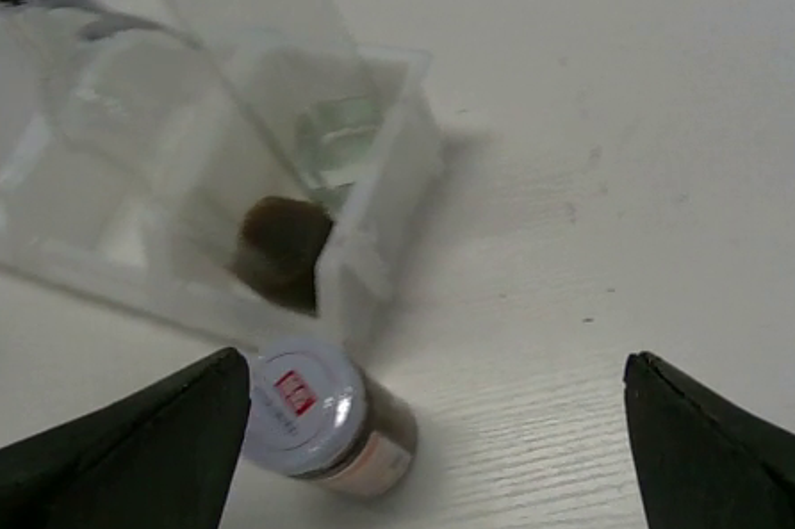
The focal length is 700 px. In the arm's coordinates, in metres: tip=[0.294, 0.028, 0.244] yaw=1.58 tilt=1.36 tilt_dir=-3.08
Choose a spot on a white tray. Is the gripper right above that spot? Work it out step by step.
White tray: at (73, 187)
Going straight down, the gripper lands at: (564, 521)
Error right in the picture: about -0.310 m
Error up in the picture: about 0.216 m
Picture right, in the arm's axes = (cos(yaw), sin(yaw)) = (cos(1.58), sin(1.58)) = (-0.009, 1.000)
Picture up, in the arm's axes = (-sin(yaw), cos(yaw)) = (-1.000, -0.009)
Move = error right * picture right + error up * picture up = -0.310 * (-0.009, 1.000) + 0.216 * (-1.000, -0.009) = (-0.213, -0.312) m
Target = tip + move = (0.294, 0.028) + (-0.213, -0.312) = (0.081, -0.284) m
Length of the move = sqrt((-0.213)^2 + (-0.312)^2) = 0.378 m
Lined up (within 0.02 m)? 0.378 >= 0.02, so no
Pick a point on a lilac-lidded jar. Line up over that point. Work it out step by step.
Lilac-lidded jar: at (323, 421)
Going straight down, the gripper lands at: (564, 521)
Error right in the picture: about -0.090 m
Error up in the picture: about 0.031 m
Picture right, in the arm's axes = (cos(yaw), sin(yaw)) = (cos(1.58), sin(1.58)) = (-0.009, 1.000)
Picture up, in the arm's axes = (-sin(yaw), cos(yaw)) = (-1.000, -0.009)
Move = error right * picture right + error up * picture up = -0.090 * (-0.009, 1.000) + 0.031 * (-1.000, -0.009) = (-0.030, -0.090) m
Target = tip + move = (0.294, 0.028) + (-0.030, -0.090) = (0.264, -0.062) m
Length of the move = sqrt((-0.030)^2 + (-0.090)^2) = 0.095 m
Lined up before moving (within 0.02 m)? 0.095 >= 0.02, so no
